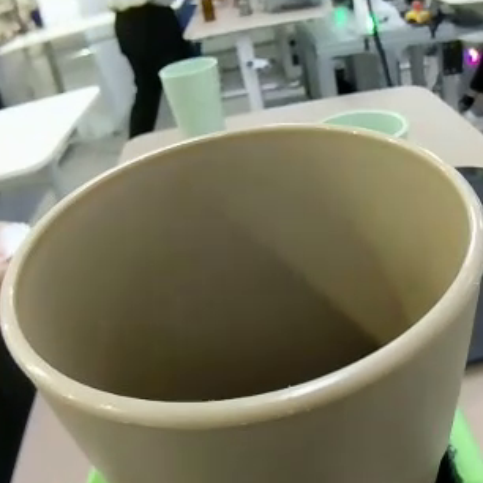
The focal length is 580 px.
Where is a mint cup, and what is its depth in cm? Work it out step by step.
Location: (191, 81)
Opposite edges: (170, 102), (219, 92)
Apparent size = sqrt((219 - 170)^2 + (102 - 92)^2) = 50 px
True size: about 7.6 cm
Distance = focal length * true size / apparent size = 580 * 7.6 / 50 = 88.2 cm
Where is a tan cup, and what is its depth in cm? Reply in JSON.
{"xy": [240, 314], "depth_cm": 13.7}
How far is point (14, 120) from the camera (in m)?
1.507
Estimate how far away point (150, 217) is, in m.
0.118
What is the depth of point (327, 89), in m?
2.466
